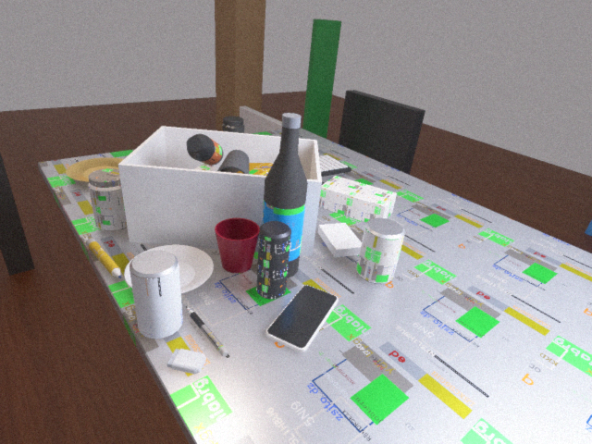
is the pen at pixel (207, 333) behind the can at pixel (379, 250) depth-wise no
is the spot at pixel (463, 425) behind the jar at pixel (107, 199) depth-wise no
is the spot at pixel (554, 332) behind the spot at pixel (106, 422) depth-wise no
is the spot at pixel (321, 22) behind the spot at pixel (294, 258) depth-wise yes
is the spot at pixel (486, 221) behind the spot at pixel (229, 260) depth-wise yes
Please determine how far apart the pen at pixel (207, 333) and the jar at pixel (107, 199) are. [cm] About 38.3 cm, straight-line.
